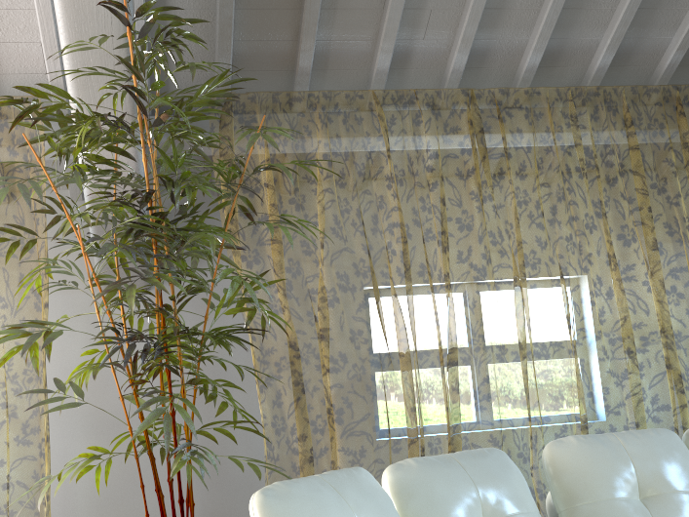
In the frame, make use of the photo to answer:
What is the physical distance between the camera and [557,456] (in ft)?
8.59

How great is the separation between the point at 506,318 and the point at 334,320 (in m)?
1.99

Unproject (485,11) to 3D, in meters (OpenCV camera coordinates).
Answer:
(0.74, -1.29, 4.53)

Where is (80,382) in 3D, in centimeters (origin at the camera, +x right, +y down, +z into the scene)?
(-100, 47, 325)

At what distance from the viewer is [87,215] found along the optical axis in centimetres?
313

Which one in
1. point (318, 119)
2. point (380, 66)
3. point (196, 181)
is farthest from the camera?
point (318, 119)

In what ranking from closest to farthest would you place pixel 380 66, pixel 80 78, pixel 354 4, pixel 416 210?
pixel 80 78 < pixel 354 4 < pixel 380 66 < pixel 416 210

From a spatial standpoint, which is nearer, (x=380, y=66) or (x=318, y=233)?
(x=380, y=66)

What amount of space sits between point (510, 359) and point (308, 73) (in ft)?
19.7

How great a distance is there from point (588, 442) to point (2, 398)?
31.5ft

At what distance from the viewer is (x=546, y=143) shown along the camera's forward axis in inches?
400

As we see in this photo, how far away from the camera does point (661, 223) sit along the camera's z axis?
10070 millimetres

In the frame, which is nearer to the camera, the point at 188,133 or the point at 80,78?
the point at 188,133

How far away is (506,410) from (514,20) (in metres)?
5.82

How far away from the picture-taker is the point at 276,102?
10.8 meters

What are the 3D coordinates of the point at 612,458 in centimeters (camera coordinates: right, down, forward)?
(79, 59, 261)

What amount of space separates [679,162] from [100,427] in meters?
7.74

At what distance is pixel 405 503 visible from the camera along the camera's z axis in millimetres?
2353

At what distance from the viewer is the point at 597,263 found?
994 cm

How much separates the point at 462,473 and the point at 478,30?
2852 millimetres

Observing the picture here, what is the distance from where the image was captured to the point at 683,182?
10.2 m

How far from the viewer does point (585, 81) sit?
16.6ft
